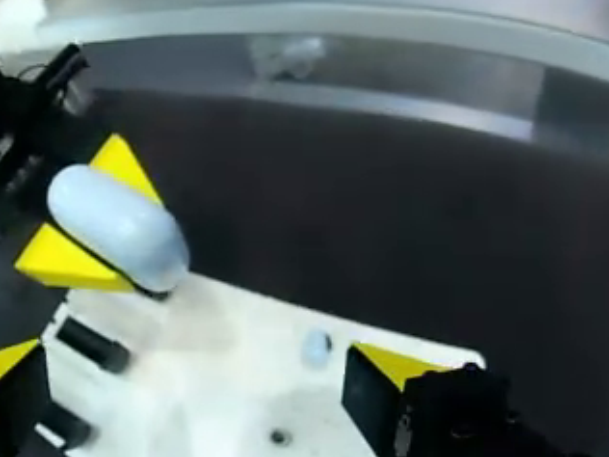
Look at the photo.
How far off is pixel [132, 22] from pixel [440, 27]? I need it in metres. about 0.532 metres
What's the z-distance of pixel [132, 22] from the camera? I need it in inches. about 24.7 inches
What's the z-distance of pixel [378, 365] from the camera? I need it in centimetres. about 9.8 centimetres
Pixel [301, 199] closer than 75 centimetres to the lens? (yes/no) yes
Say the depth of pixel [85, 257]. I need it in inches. about 5.1 inches
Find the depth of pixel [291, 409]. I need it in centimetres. about 21.8 centimetres
